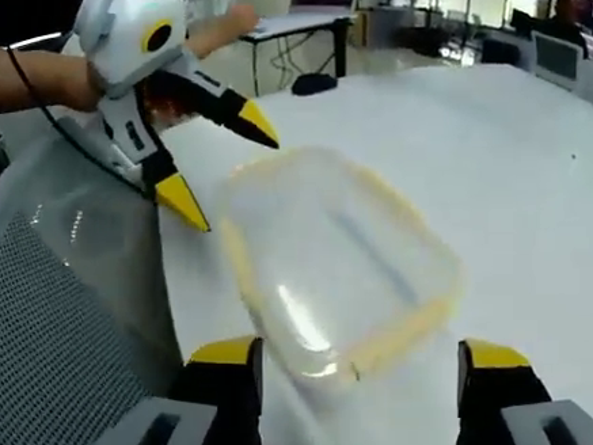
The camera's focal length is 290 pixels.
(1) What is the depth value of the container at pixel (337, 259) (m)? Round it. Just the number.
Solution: 0.24
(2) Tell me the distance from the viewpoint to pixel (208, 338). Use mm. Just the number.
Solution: 203
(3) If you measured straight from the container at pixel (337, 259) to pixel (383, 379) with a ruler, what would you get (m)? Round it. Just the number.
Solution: 0.11
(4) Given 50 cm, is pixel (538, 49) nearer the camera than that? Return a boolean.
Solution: False
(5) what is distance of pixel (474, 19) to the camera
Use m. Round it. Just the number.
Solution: 3.16
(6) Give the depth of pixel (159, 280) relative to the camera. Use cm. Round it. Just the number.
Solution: 27
